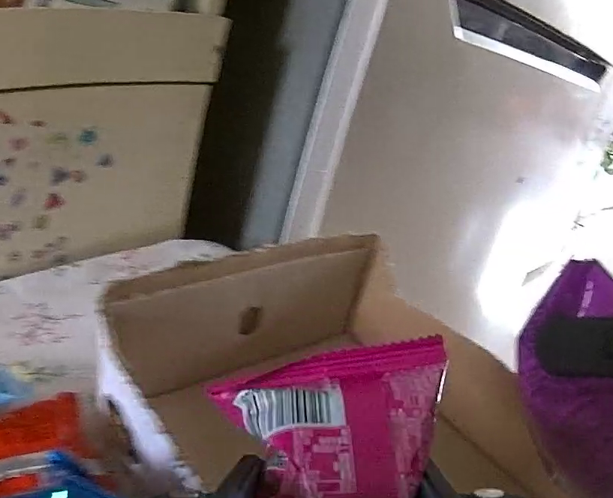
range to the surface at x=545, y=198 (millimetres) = 818
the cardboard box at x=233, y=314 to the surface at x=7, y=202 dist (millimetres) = 205
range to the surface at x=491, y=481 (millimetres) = 300
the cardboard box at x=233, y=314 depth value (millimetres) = 313
